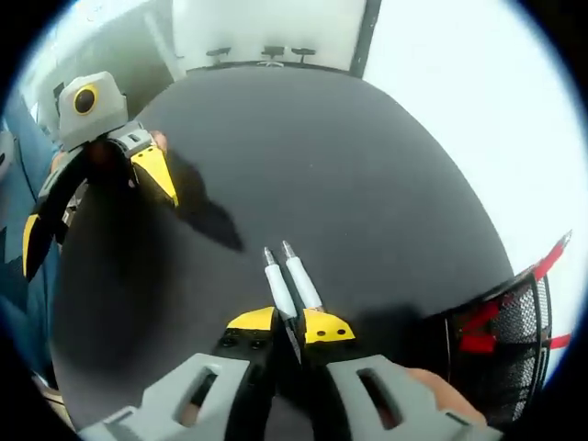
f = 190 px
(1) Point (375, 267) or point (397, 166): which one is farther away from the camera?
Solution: point (397, 166)
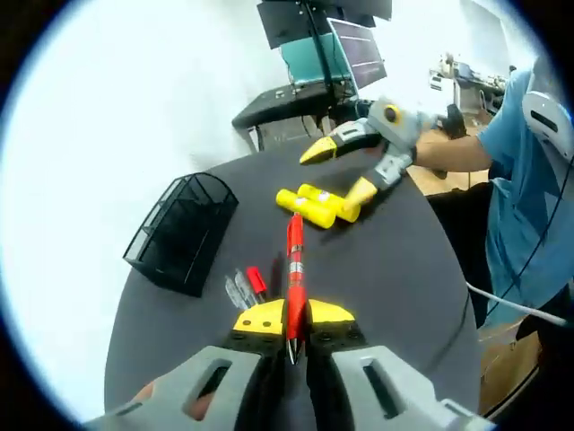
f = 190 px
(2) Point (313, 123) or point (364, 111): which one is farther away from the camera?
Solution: point (313, 123)
